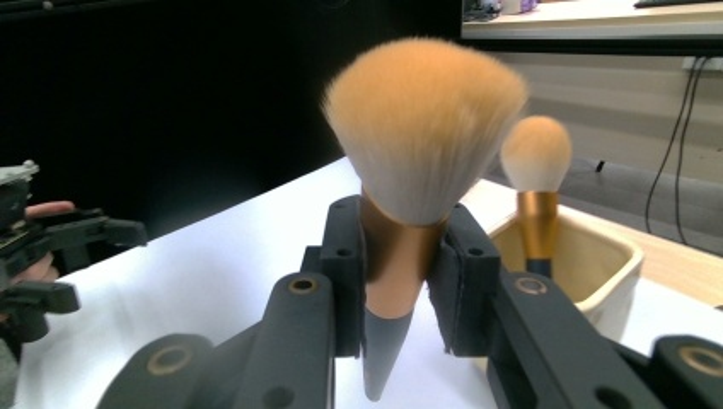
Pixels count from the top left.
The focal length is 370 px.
If the photo were mistakenly rotated 180 degrees and then flipped left-to-right, which side of centre would the cream square cup at [599, 258] be on, right or left?
A: right
B: left
A: right

With x set to the gold ferrule at [536, 203]'s center column, would img[:, x:] contain the brush at [425, 99]'s center?
A: no
B: yes
A: no

Dragging the mouse pointer from the gold ferrule at [536, 203] to the brush at [425, 99] in this image, which way would it move, right or left?
A: right
B: left
B: left

Suppose someone insists the cream square cup at [599, 258] is not farther from the camera than the brush at [425, 99]. Are they right or wrong?
A: right
B: wrong
B: wrong

After mirroring the image top-to-bottom, which would appear higher, the brush at [425, 99] or the cream square cup at [599, 258]?
A: the brush
B: the cream square cup
B: the cream square cup

If a horizontal line swept up the image from its bottom edge, which would it touch first, the brush at [425, 99] or the gold ferrule at [536, 203]?
A: the gold ferrule
B: the brush
A: the gold ferrule

